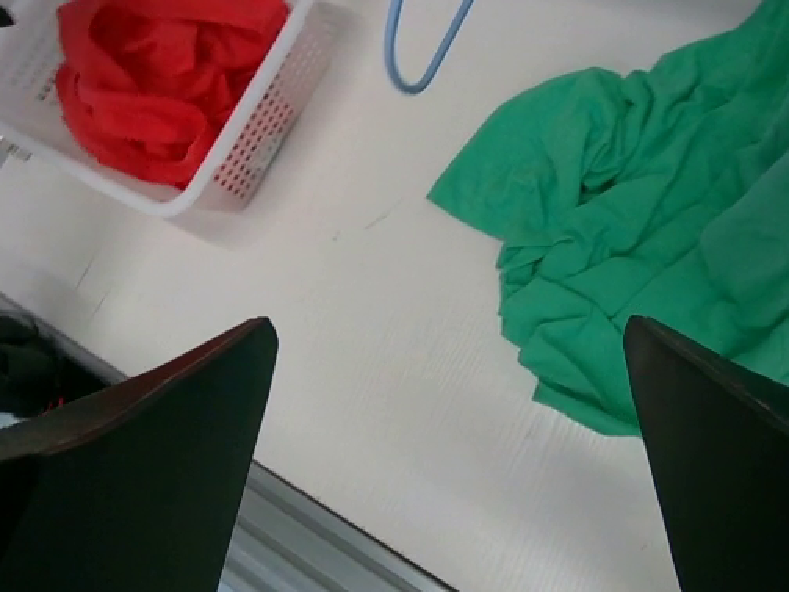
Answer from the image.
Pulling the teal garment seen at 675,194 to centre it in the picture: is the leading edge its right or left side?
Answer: left
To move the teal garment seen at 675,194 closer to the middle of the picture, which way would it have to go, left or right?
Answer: left
